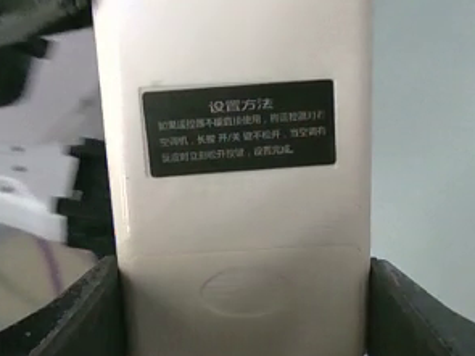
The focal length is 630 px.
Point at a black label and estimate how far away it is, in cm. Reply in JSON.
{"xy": [237, 128], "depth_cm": 12.4}
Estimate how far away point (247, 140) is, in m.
0.125
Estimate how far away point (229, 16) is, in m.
0.118
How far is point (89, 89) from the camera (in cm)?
78.3
